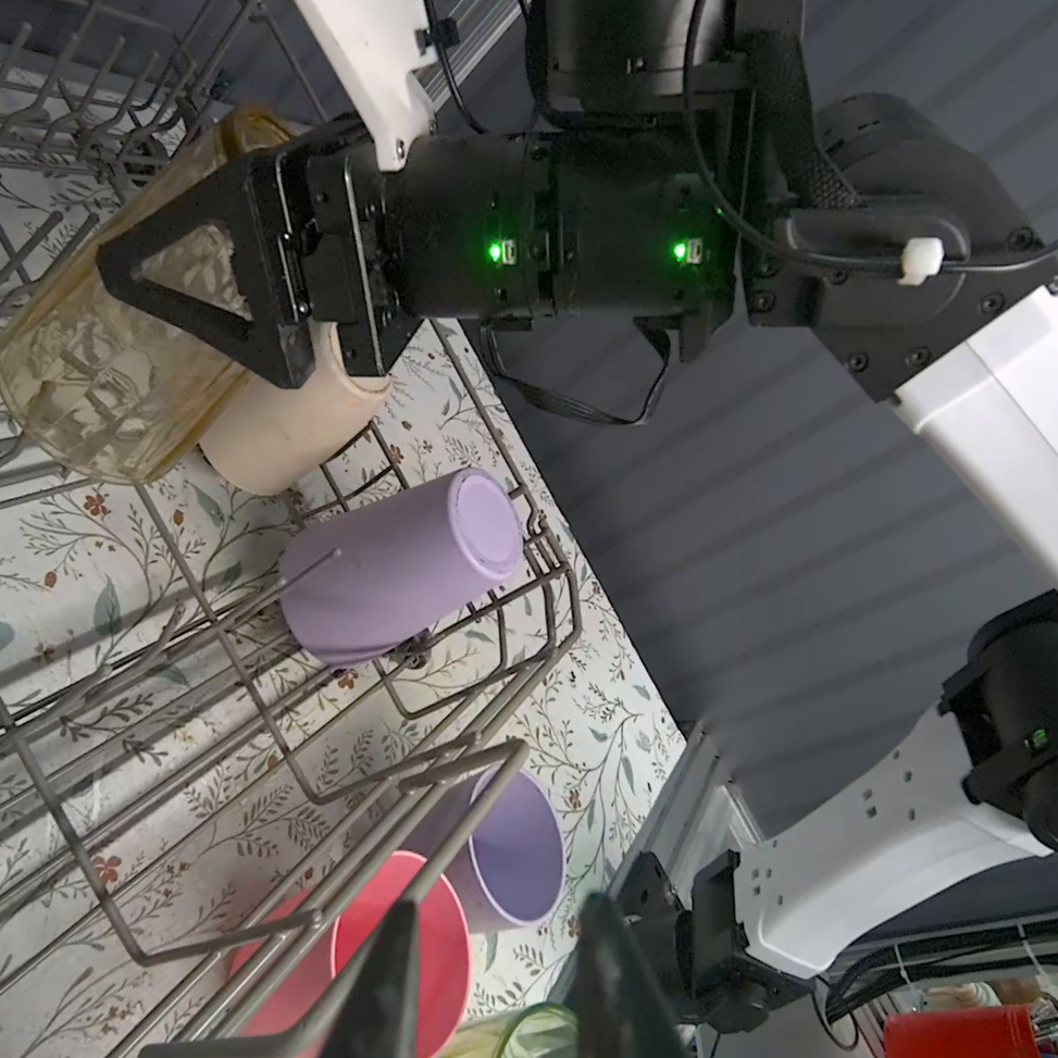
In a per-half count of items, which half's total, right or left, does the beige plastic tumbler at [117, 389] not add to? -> right
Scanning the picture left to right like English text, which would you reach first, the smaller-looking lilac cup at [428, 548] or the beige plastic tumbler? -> the beige plastic tumbler
